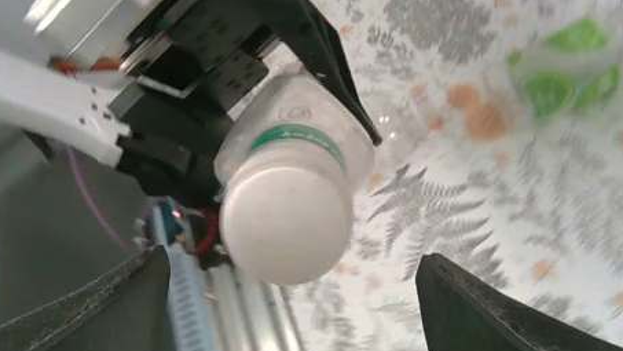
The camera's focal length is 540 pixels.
Between the green label at pixel (585, 36) and the white cap at pixel (288, 205), the end-of-arm tool is nearest to the white cap.
Measured from the fingertips, the bottle at pixel (293, 160) is 3.1 cm away.
